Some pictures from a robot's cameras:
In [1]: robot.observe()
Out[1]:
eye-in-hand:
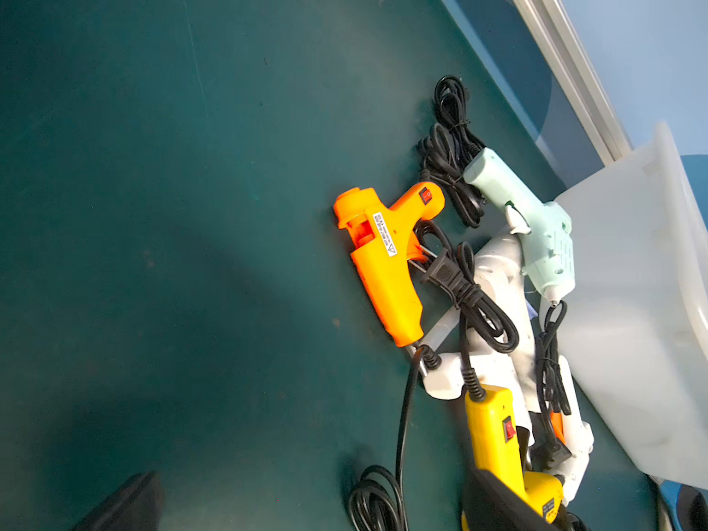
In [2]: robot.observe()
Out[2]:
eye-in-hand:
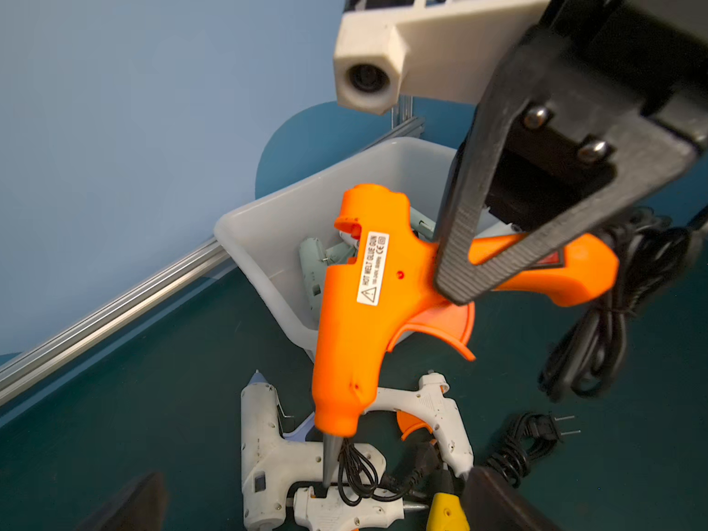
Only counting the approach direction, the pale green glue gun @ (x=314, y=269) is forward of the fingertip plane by 34.8 cm.
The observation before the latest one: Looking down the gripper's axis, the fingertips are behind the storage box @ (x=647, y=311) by 16.6 cm.
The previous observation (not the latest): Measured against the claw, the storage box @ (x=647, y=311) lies right.
